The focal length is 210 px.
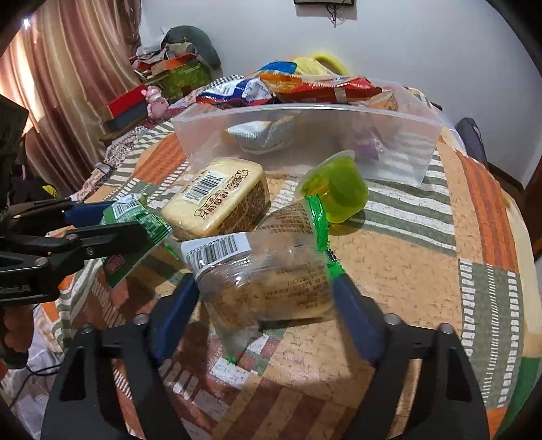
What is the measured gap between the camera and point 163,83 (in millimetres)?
1229

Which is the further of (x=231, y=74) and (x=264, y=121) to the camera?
(x=231, y=74)

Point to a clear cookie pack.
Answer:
(268, 274)

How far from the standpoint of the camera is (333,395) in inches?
3.05

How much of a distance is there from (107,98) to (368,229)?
203.0cm

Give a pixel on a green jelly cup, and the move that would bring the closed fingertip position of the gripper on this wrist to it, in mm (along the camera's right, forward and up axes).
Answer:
(339, 190), offset (46, -4, 58)

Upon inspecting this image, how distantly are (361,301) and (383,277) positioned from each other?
5.6 cm

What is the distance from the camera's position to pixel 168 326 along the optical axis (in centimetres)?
6.9

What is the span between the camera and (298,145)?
0.570 ft

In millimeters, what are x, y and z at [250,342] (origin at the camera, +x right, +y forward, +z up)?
(-8, 105, -66)

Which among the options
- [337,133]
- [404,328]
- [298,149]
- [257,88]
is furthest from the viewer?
[257,88]

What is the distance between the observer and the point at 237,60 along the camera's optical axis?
132.7cm

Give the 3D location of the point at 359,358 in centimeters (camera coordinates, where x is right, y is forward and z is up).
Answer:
(5.2, 8.9, -7.3)

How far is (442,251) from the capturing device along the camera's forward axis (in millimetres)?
121

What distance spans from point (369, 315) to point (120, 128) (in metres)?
1.261

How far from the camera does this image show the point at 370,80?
8.39 inches

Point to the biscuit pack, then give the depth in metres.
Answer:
(217, 196), 0.141 metres

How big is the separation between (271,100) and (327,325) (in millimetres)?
214

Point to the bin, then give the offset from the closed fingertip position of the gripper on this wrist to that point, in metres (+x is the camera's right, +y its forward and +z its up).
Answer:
(305, 142), offset (0.034, 0.041, 0.108)

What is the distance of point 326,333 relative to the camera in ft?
0.337

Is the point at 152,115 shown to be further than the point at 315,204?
Yes
